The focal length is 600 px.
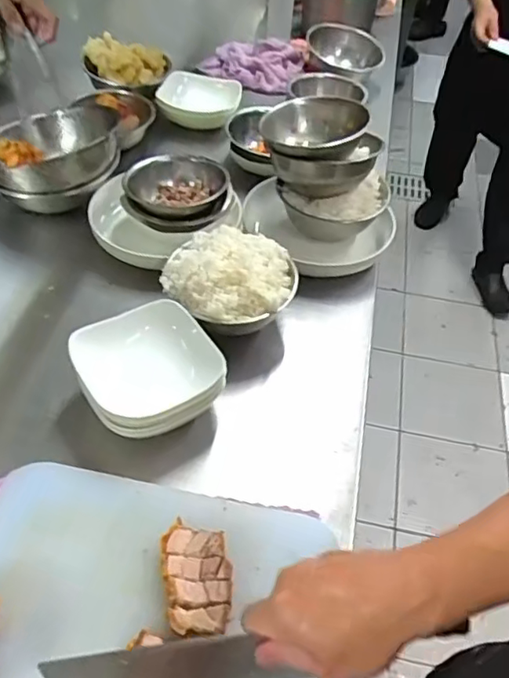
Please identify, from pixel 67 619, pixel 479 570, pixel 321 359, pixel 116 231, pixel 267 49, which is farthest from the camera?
pixel 267 49

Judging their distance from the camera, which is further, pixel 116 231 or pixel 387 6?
pixel 387 6

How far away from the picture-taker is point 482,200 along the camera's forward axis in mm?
2305

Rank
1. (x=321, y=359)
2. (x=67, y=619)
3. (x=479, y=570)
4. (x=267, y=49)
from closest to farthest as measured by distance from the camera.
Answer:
1. (x=479, y=570)
2. (x=67, y=619)
3. (x=321, y=359)
4. (x=267, y=49)

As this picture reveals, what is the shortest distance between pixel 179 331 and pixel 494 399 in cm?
134.6

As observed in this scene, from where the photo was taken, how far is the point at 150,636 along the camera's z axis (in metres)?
0.51

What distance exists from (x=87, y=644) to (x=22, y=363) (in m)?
0.36

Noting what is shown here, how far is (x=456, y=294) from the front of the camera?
202.7cm

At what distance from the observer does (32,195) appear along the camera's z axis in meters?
0.88

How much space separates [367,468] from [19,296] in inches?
41.39

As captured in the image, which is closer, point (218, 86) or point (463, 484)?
point (218, 86)

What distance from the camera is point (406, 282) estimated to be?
2.02 m

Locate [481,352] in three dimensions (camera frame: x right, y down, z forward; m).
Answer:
(0.710, 0.043, 1.877)

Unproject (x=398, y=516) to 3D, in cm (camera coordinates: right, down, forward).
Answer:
(36.4, 45.0, 150.9)

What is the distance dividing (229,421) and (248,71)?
34.61 inches

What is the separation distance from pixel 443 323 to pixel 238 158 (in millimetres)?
1148

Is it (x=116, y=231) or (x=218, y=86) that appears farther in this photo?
(x=218, y=86)

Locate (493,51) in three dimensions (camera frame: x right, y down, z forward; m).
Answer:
(0.626, -0.752, 1.580)

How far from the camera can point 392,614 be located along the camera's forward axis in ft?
1.27

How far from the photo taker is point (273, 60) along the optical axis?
4.247 ft

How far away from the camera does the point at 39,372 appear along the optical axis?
28.92 inches

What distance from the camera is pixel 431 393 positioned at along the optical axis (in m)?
1.75

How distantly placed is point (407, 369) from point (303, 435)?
1.16 m
